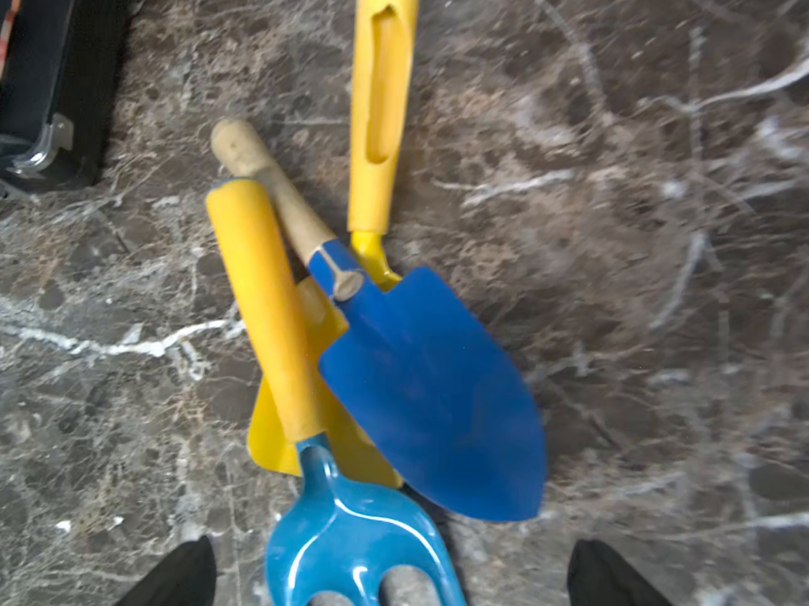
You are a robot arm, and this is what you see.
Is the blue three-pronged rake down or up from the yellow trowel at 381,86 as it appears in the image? down
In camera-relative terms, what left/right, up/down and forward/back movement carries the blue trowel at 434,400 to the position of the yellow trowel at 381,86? 0.021m to the left, 0.118m up, 0.010m forward
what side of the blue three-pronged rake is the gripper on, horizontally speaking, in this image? right
